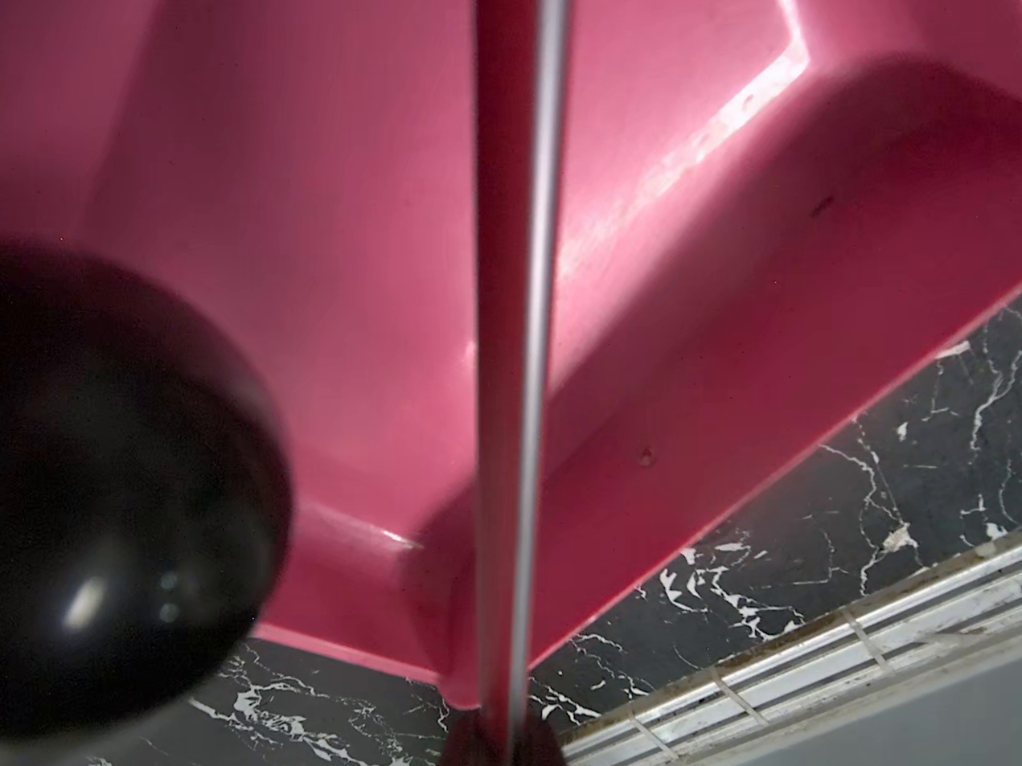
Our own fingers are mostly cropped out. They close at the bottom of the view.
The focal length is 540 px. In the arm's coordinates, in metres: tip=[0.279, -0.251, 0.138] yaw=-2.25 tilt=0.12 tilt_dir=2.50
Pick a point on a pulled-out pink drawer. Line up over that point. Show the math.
Pulled-out pink drawer: at (847, 147)
Going straight down, the gripper lands at: (504, 381)
Offset right in the image ≈ 0.084 m
Offset up in the image ≈ 0.078 m
Image right, in the arm's axes = (cos(yaw), sin(yaw)) = (cos(-2.25), sin(-2.25)) = (-0.628, -0.778)
Image up, in the arm's axes = (-sin(yaw), cos(yaw)) = (0.778, -0.628)
Move = offset right × image right + offset up × image up = 0.084 × (-0.628, -0.778) + 0.078 × (0.778, -0.628) = (0.008, -0.114) m
Goal = tip + move = (0.279, -0.251) + (0.008, -0.114) = (0.287, -0.365) m
Length of the move = √(0.008² + (-0.114)²) = 0.114 m
Lined up already (within 0.02 m)? 0.114 ≥ 0.02, so no
